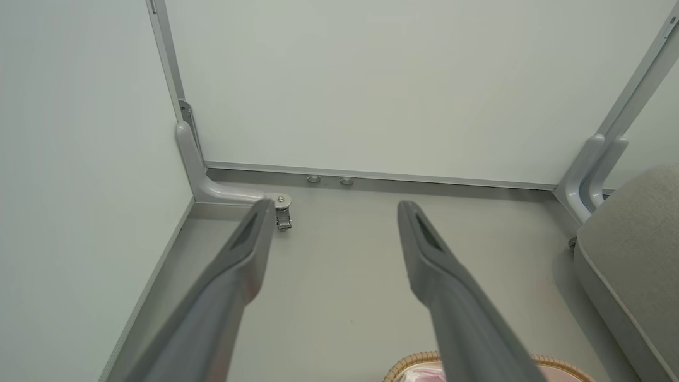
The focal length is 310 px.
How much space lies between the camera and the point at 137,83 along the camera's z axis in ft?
1.38

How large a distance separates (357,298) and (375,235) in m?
0.17

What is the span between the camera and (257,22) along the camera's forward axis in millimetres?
554

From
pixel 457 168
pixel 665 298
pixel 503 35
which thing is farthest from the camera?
pixel 457 168

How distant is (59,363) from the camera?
11.95 inches

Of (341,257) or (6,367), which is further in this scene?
(341,257)

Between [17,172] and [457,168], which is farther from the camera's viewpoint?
[457,168]

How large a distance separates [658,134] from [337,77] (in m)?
0.79

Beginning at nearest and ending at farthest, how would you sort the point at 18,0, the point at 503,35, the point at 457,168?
the point at 18,0 < the point at 503,35 < the point at 457,168

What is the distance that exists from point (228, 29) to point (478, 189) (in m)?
0.76

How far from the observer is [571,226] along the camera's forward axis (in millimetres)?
821

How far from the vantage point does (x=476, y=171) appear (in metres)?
0.79

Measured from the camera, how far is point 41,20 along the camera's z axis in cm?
26.0

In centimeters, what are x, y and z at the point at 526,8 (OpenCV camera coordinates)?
(33.8, -33.0, 55.9)

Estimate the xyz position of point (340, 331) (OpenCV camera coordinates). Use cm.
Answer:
(0.2, 25.1, 54.9)

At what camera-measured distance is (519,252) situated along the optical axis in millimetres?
735

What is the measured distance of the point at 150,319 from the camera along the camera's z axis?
0.53 m

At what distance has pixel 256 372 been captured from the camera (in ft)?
1.59

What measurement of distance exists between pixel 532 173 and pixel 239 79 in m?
0.74

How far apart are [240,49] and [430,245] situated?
61.1 cm

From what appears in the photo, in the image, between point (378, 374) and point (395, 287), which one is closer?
point (378, 374)

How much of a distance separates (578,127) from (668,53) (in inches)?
8.21

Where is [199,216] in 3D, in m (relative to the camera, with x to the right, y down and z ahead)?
(-0.330, 0.061, 0.714)
